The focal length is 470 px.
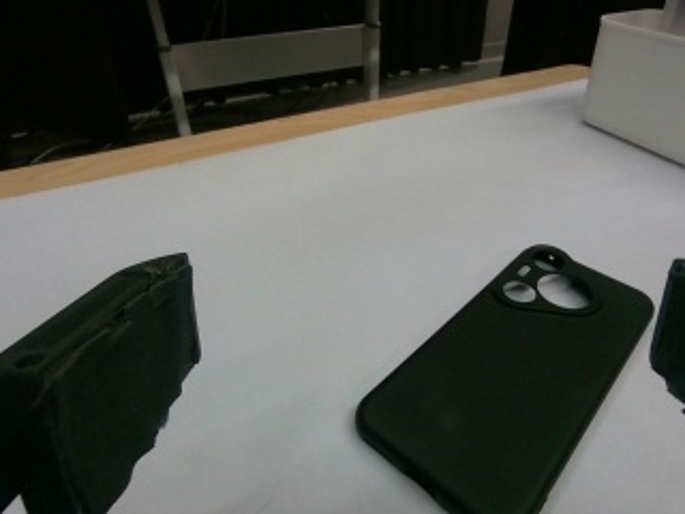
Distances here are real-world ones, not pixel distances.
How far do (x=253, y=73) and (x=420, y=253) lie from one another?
161.5 centimetres

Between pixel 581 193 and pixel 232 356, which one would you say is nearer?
pixel 232 356

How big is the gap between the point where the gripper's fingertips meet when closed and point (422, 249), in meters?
0.183

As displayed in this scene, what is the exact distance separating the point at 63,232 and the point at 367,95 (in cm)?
175.5

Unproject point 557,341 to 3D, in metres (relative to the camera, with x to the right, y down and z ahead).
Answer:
(0.104, 0.041, 0.215)

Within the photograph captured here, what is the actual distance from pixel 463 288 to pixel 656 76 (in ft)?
0.893

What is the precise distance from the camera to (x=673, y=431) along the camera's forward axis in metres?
0.187

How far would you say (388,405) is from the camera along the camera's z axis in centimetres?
19.3

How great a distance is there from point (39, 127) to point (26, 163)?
0.139m

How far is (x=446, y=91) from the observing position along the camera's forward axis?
0.580 m

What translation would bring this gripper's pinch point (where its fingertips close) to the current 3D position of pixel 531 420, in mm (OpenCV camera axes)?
(58, 59, 71)

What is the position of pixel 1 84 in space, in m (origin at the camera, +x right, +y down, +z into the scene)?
(-1.162, -0.590, 1.684)

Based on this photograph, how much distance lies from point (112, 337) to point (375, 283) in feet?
0.684

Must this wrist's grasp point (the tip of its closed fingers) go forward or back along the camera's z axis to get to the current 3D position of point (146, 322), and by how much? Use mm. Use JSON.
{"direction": "back", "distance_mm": 38}

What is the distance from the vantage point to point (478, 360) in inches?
8.21

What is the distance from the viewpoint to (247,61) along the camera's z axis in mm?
1676

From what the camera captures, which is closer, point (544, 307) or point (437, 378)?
point (437, 378)

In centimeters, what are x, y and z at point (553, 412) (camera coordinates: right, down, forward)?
(8.8, 6.5, 18.6)

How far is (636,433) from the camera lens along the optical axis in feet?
0.613

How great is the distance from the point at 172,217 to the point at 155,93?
1.853 metres

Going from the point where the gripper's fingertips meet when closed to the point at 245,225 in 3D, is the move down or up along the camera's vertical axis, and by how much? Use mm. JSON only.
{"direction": "up", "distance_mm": 28}

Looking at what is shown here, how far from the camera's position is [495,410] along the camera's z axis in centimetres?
18.9

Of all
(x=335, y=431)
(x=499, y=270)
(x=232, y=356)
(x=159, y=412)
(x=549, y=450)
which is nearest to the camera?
(x=159, y=412)

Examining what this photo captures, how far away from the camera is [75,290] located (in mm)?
269

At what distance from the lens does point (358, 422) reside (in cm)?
18.9

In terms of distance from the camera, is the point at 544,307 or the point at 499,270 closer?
the point at 544,307

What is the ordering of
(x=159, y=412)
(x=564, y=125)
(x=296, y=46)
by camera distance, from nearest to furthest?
(x=159, y=412) < (x=564, y=125) < (x=296, y=46)
